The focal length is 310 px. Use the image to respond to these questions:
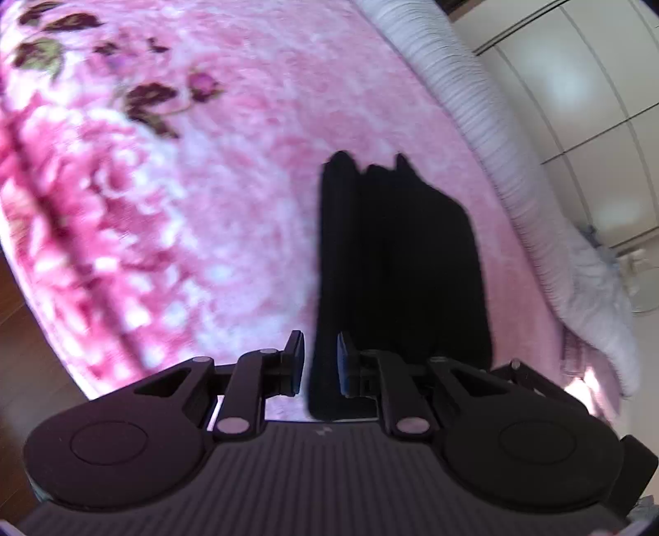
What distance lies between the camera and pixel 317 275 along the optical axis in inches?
10.05

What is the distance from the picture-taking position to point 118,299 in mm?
151

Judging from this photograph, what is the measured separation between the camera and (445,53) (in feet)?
1.946

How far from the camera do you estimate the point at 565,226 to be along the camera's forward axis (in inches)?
35.19

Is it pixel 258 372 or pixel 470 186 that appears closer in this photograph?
pixel 258 372

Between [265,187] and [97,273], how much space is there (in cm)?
14.9

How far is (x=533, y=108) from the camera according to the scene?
1446 mm

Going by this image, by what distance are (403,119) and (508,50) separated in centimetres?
169.1

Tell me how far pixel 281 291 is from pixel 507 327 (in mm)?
504

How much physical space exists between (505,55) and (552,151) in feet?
2.264

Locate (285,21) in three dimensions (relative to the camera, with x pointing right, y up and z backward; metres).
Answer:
(-0.064, 0.389, -0.376)

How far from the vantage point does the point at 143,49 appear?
19.7 cm

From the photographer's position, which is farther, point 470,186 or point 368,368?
point 470,186

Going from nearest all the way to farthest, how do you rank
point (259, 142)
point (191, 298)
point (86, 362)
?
1. point (86, 362)
2. point (191, 298)
3. point (259, 142)

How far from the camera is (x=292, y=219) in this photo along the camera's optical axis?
25.8cm

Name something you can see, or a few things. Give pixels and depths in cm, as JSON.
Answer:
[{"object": "pink blanket", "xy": [214, 173], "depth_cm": 21.9}]

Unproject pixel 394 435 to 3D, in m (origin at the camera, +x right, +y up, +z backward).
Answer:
(0.015, -0.036, -0.059)

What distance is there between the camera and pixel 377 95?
470 millimetres
